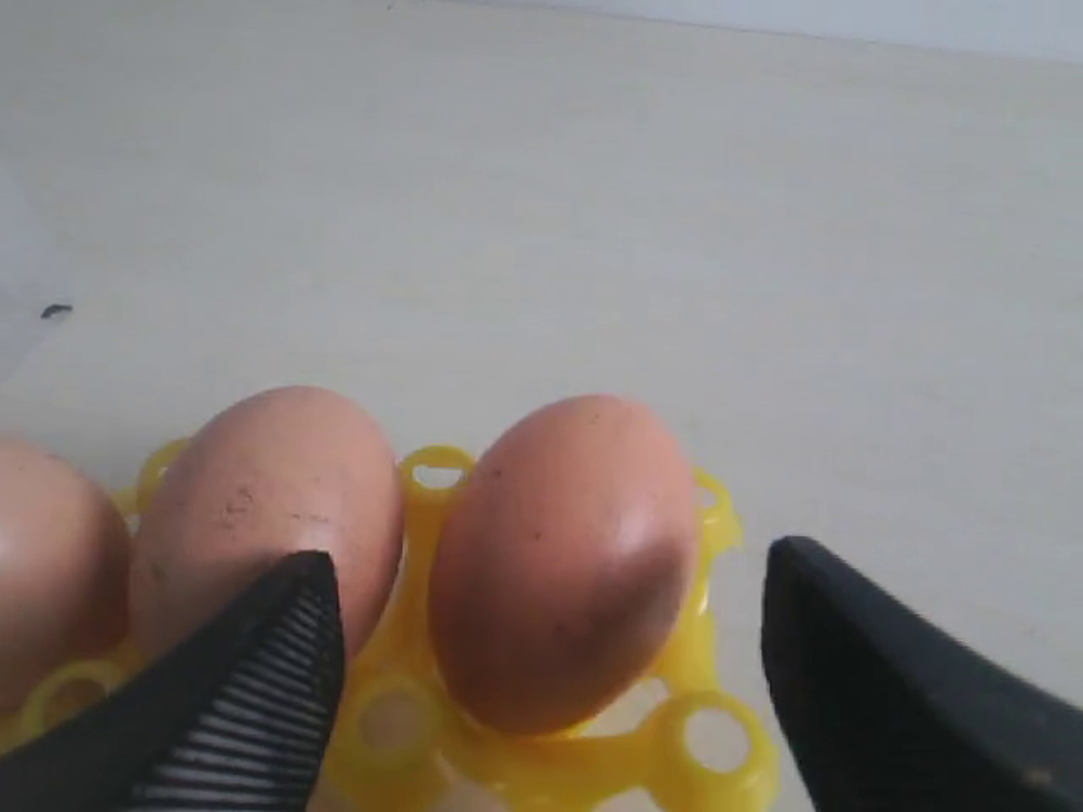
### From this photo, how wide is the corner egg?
Approx. 4.0 centimeters

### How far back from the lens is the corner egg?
Approx. 12.2 centimeters

